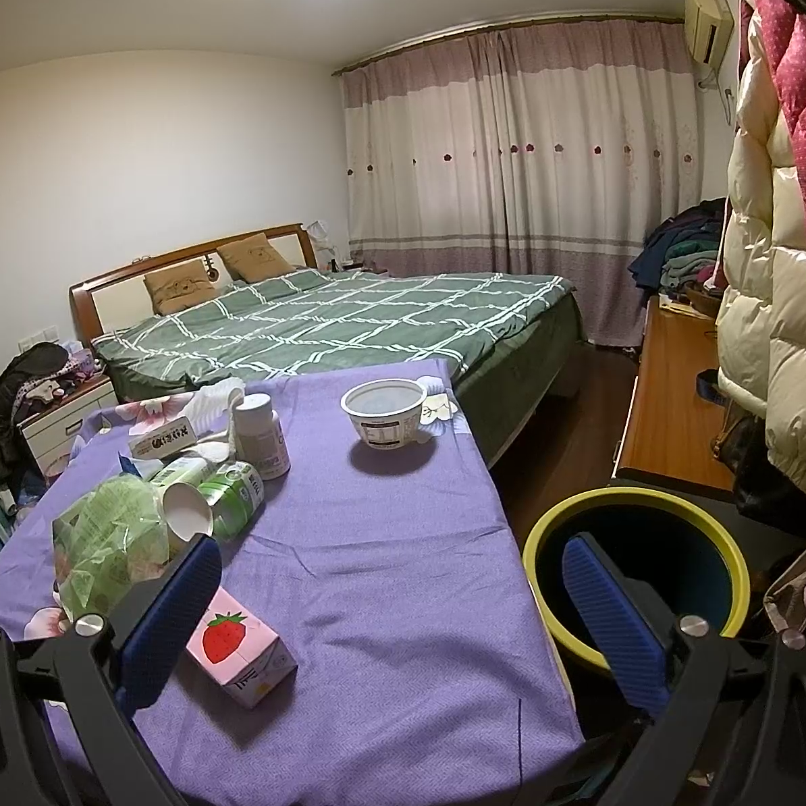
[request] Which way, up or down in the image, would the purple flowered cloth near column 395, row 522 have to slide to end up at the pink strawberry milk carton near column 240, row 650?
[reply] down
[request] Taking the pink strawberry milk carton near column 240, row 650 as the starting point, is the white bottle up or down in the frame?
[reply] up
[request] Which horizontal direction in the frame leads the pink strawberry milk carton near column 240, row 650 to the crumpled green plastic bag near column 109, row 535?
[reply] left
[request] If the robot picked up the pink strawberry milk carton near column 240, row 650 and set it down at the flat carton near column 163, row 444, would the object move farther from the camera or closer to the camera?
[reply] farther
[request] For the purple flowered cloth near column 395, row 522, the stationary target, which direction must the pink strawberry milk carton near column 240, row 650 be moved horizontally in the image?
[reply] right
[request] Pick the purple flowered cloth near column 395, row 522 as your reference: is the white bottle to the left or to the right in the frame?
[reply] left
